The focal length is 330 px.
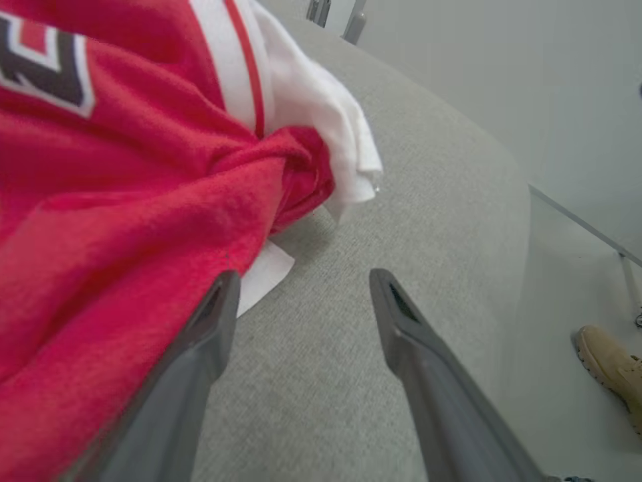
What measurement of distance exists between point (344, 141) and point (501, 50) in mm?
969

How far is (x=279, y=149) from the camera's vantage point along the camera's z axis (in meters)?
0.123

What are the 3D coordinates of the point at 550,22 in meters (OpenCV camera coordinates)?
(0.543, -0.519, 0.774)

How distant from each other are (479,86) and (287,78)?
3.238 ft

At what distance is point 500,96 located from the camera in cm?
90.9

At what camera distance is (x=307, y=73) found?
0.124 metres

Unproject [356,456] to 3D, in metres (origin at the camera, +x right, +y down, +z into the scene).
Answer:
(0.014, 0.087, 0.126)

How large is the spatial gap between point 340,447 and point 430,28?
106.7cm

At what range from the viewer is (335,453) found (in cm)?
12.4

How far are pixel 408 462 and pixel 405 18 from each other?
108.9 cm

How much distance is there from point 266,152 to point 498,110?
1018 millimetres

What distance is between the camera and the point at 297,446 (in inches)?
4.73

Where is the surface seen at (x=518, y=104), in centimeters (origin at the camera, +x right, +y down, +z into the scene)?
(53.3, -36.8, 89.1)

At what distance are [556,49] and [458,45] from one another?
0.234 metres

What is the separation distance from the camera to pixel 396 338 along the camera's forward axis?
0.079 metres

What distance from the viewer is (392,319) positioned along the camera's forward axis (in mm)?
82

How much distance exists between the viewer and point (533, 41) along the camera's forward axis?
81.2cm

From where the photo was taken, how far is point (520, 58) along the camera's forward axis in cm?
84.3
